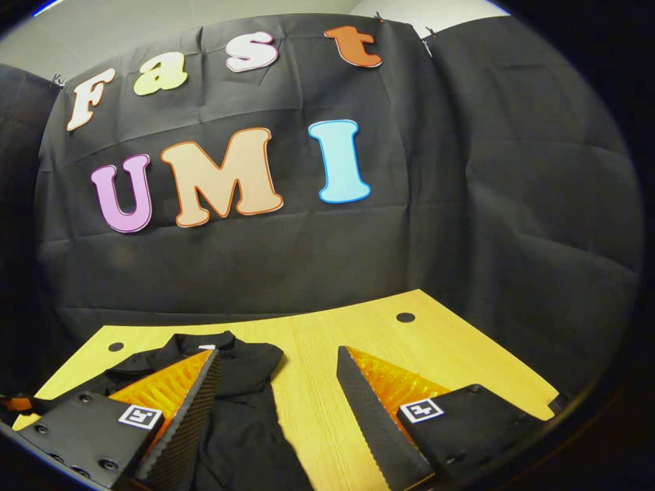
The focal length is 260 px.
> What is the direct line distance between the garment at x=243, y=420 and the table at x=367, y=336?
351 millimetres
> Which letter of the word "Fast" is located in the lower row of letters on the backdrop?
None of them is in the lower row, as the word "Fast" is spelled entirely in the upper row.
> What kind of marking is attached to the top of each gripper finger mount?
Each mount bears a square black-and-white marker resembling a printed fiducial tag.
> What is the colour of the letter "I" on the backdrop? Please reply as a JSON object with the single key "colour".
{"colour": "light blue"}
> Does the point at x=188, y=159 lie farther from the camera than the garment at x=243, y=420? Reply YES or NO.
YES
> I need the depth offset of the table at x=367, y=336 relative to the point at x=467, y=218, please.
-346 millimetres
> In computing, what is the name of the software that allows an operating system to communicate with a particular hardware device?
A device driver
